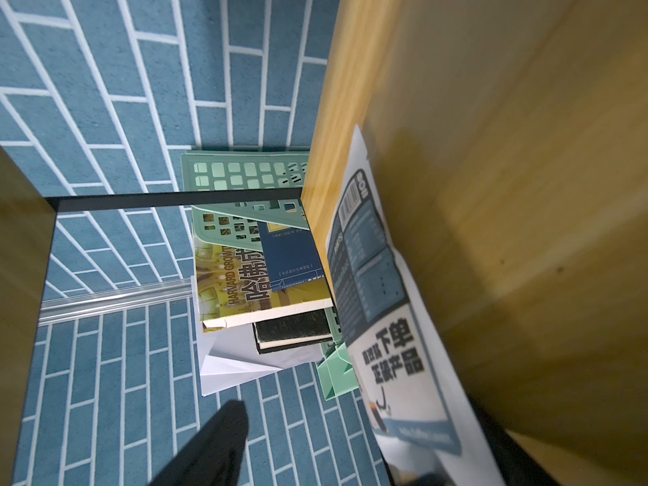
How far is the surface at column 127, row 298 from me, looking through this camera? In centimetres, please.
61.1
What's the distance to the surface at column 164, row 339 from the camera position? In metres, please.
0.613
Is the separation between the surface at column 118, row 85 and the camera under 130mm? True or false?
false
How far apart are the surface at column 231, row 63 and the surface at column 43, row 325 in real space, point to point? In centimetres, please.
62.4
